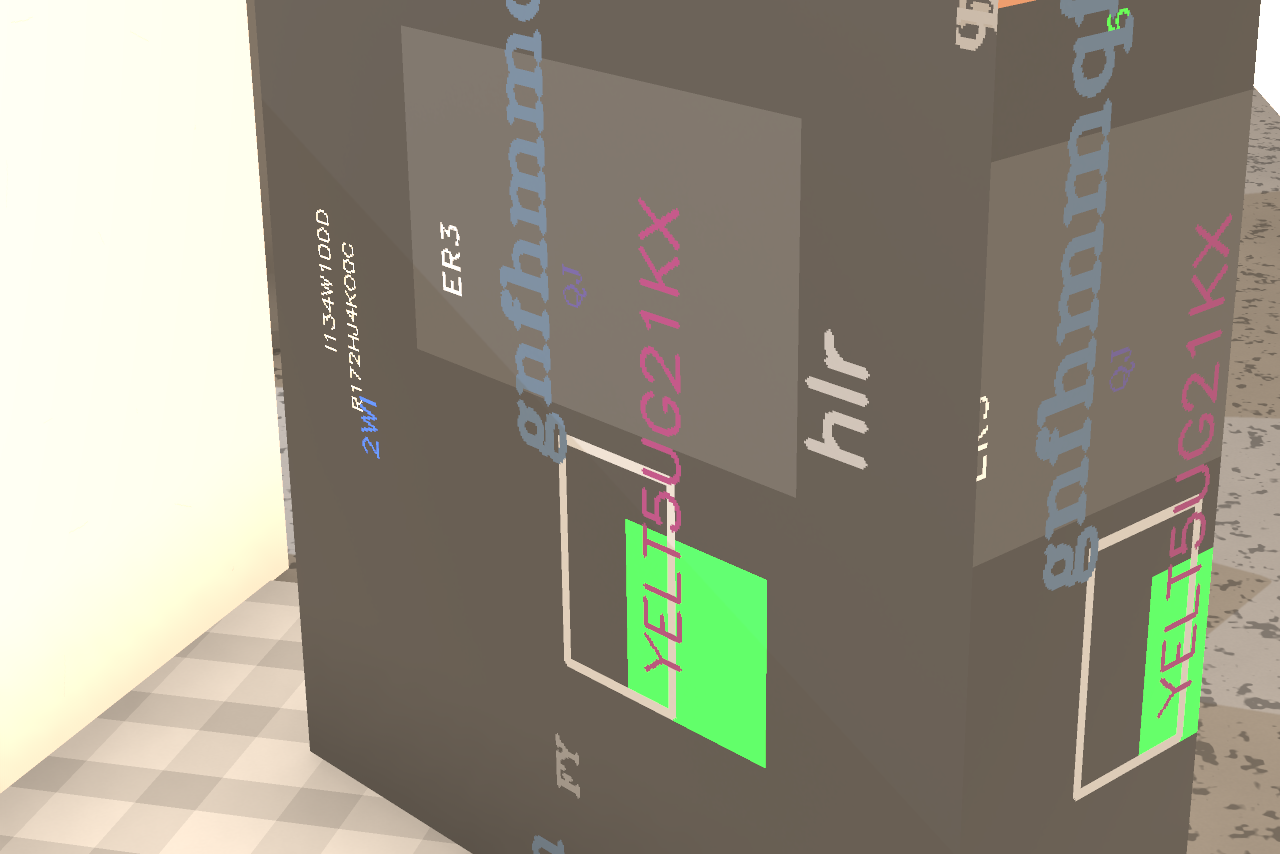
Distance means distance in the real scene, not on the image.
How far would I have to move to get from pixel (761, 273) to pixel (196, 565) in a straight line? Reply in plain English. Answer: Best guess: 23.1cm.
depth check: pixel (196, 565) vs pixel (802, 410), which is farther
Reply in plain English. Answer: pixel (196, 565)
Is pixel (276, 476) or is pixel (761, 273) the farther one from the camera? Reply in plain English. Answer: It's pixel (276, 476).
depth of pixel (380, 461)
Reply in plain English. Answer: It's roughly 42.9cm from the lens.
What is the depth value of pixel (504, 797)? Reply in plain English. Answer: I'd estimate 42.7cm.
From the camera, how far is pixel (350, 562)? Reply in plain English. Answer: I'd say 44.7cm.
